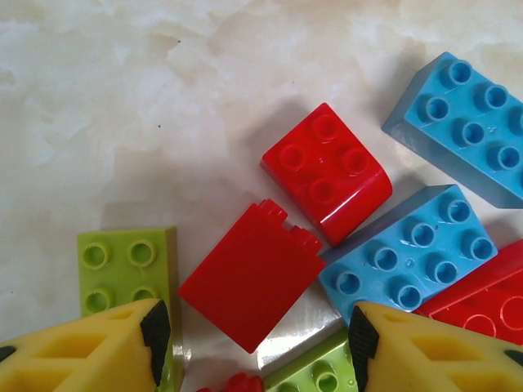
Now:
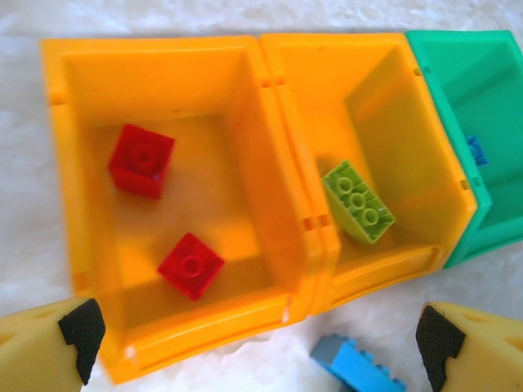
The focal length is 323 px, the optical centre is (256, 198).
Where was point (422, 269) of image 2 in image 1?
out of view
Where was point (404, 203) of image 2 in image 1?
out of view
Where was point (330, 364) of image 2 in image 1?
out of view
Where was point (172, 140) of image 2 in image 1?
out of view
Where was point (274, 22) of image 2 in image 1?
out of view
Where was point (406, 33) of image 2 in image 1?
out of view
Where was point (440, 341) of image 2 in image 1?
on the gripper
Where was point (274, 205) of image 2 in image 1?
out of view
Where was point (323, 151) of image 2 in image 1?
out of view
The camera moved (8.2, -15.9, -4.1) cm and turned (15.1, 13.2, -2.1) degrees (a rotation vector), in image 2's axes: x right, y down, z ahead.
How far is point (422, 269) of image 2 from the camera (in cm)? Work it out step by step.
Match in image 1: out of view, so can't triangulate
Estimated depth ≈ 24.6 cm
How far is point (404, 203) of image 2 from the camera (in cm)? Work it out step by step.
Match in image 1: out of view, so can't triangulate
Estimated depth ≈ 26.3 cm
